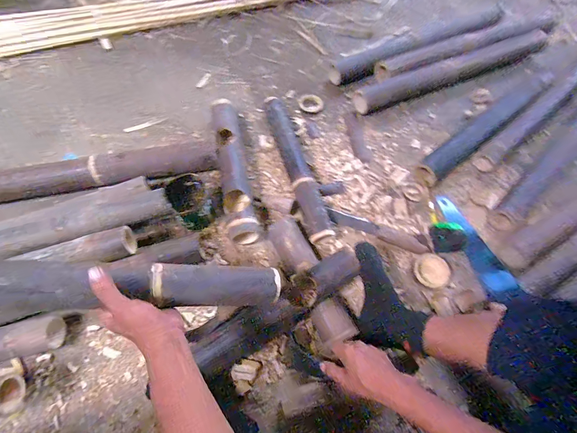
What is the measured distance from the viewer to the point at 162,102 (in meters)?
0.94

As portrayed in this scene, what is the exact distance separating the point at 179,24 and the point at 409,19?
0.85 metres

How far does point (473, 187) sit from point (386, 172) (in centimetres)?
24.1

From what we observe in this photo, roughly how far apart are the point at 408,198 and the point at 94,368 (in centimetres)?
85.2

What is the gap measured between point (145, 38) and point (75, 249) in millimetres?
826

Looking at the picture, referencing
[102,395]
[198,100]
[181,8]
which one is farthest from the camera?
[181,8]

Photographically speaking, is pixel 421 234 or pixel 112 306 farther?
pixel 421 234

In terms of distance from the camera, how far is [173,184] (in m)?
0.69

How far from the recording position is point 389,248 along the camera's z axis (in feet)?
2.46

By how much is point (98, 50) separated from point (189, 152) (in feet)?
1.97

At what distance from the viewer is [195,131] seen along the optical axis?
34.50 inches

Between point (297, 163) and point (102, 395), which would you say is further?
point (297, 163)

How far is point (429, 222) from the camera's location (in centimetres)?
77.3

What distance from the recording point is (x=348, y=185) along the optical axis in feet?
2.70

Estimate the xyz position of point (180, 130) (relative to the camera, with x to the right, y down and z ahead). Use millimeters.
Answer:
(-334, -264, 905)

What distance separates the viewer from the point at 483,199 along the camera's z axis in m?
0.83

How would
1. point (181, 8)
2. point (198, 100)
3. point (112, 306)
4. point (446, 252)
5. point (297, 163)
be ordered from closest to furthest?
point (112, 306)
point (446, 252)
point (297, 163)
point (198, 100)
point (181, 8)

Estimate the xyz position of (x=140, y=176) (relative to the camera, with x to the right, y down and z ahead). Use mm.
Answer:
(-370, -99, 731)

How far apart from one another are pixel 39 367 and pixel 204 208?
46.6 cm

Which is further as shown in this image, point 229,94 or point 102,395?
point 229,94

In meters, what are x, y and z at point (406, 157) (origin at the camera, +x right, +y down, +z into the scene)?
(0.364, -0.183, 0.905)

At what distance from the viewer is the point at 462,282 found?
702 millimetres

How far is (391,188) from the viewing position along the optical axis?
2.751ft
